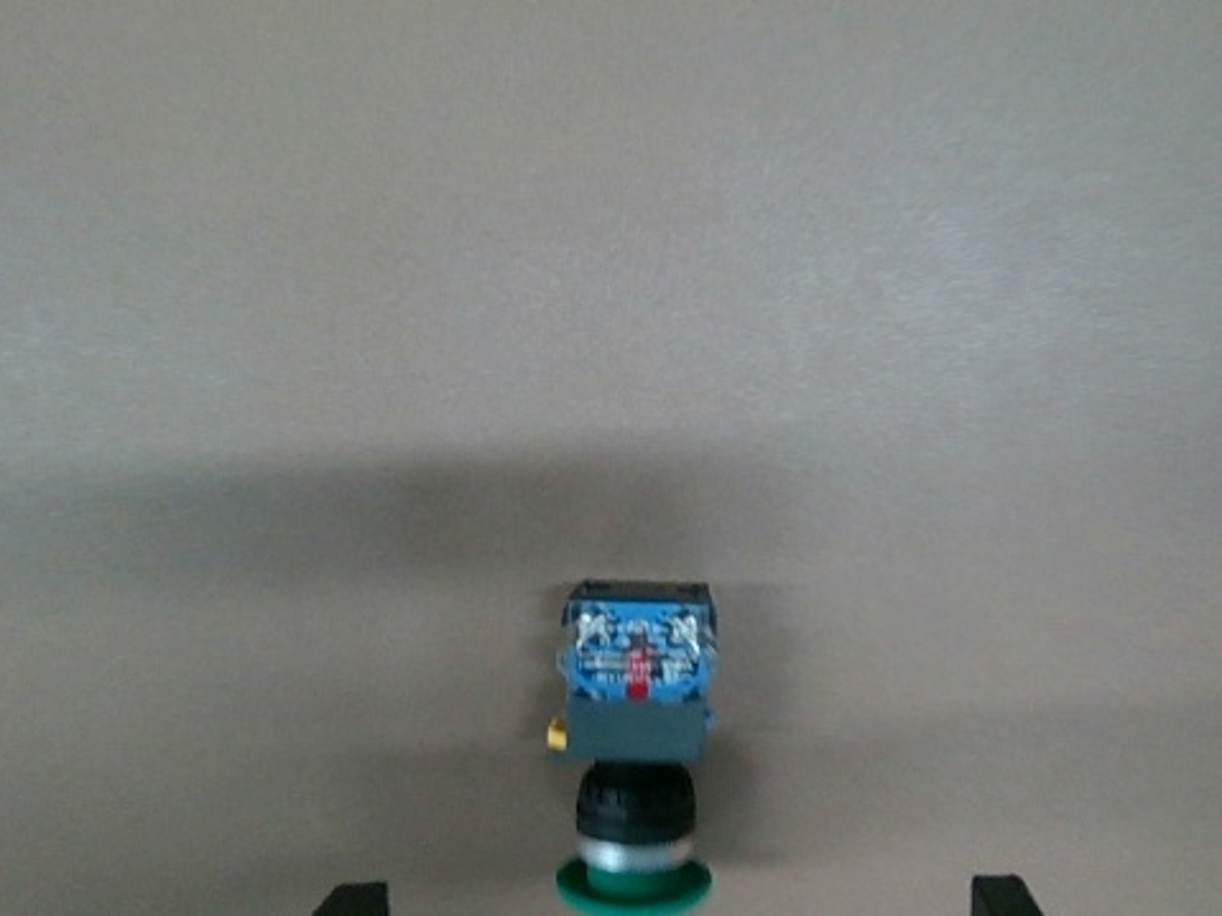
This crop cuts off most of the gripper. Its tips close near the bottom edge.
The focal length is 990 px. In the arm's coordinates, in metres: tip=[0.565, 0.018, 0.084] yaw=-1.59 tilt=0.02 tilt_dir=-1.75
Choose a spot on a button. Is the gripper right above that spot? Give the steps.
Button: pixel (636, 738)
Going straight down, the gripper lands at: (690, 771)
Error right in the picture ≈ -0.012 m
Error up in the picture ≈ 0.008 m
Picture right, in the arm's axes = (cos(yaw), sin(yaw)) = (cos(-1.59), sin(-1.59)) = (-0.019, -1.000)
Picture up, in the arm's axes = (-sin(yaw), cos(yaw)) = (1.000, -0.019)
Move = error right × picture right + error up × picture up = -0.012 × (-0.019, -1.000) + 0.008 × (1.000, -0.019) = (0.008, 0.012) m
Goal = tip + move = (0.565, 0.018) + (0.008, 0.012) = (0.573, 0.030) m
Length of the move = √(0.008² + 0.012²) = 0.014 m
Lined up (within 0.02 m)? 0.014 < 0.02, so yes
